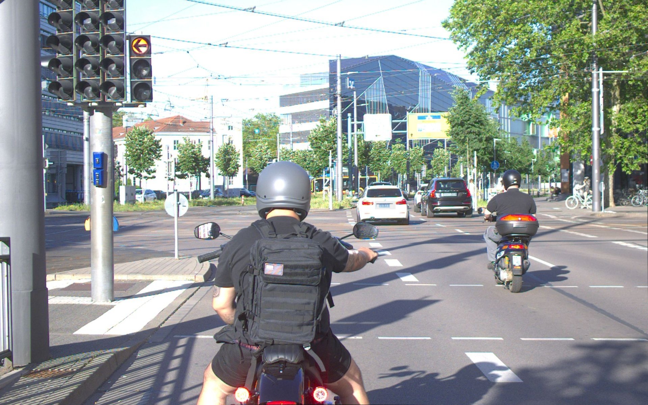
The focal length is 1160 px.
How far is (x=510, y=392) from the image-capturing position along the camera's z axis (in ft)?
27.9

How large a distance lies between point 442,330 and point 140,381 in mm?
4232

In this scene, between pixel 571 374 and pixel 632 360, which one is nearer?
pixel 571 374

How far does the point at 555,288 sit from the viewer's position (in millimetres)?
17005

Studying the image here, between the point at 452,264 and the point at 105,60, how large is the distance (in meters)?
9.26

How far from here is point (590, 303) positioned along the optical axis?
15.0 meters

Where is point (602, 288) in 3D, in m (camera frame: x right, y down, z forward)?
(4.12, 1.32, 17.01)

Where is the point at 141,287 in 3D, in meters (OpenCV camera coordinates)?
(-2.54, 1.24, 16.30)

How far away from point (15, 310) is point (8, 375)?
47cm

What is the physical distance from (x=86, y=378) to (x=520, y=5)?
2205 inches

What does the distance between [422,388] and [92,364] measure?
249 centimetres

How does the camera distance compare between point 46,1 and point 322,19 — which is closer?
point 46,1

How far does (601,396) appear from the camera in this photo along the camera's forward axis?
841 cm

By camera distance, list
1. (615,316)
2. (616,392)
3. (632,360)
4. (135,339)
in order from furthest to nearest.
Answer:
(615,316) → (135,339) → (632,360) → (616,392)

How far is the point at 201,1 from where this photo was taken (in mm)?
25319

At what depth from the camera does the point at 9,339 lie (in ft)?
27.5

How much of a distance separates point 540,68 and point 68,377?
62.0 m

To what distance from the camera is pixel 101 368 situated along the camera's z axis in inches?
342

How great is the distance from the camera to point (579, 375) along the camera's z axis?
9245 mm

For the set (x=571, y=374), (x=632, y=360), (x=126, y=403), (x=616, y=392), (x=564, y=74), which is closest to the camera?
(x=126, y=403)

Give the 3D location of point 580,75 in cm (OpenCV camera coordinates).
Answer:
(1557, -737, 6957)

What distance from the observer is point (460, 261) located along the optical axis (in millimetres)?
21642

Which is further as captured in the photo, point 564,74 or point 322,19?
point 564,74
